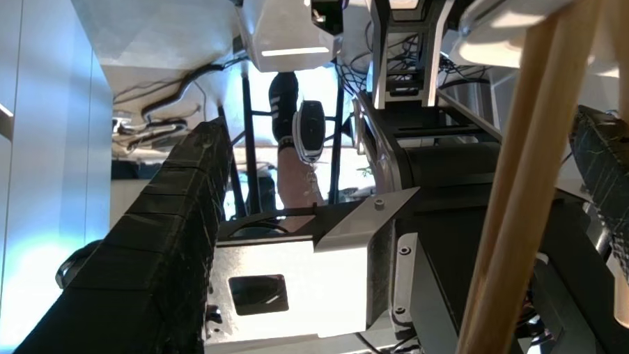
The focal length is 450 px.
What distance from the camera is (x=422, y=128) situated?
62.7 centimetres

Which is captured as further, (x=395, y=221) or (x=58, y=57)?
(x=58, y=57)

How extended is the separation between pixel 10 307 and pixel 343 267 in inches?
18.20

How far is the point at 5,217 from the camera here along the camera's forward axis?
612mm

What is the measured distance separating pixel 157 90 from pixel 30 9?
0.794 meters

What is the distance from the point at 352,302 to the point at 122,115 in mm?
1474

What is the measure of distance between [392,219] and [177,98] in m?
1.275

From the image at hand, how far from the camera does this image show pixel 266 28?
74.2 cm

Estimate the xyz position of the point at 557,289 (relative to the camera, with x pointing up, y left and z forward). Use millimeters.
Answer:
(-99, -212, 378)

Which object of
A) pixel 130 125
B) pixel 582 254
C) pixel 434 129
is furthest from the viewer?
pixel 130 125

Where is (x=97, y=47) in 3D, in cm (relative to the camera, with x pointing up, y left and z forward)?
(33.6, 55.6, 121.8)

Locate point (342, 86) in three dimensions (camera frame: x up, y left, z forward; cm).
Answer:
(30.1, -9.2, 147.9)

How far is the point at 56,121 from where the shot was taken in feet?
2.764

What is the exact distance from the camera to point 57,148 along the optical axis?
0.850 metres

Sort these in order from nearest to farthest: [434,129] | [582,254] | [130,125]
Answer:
1. [582,254]
2. [434,129]
3. [130,125]

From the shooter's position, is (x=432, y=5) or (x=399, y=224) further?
(x=432, y=5)

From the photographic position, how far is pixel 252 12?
70.7 cm

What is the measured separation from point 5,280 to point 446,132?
590mm

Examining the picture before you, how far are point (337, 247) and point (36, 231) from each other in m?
0.538

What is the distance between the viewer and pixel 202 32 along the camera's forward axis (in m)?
1.177

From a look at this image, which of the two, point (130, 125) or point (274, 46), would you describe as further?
point (130, 125)

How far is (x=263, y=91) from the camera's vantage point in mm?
1500

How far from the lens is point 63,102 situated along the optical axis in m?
0.897
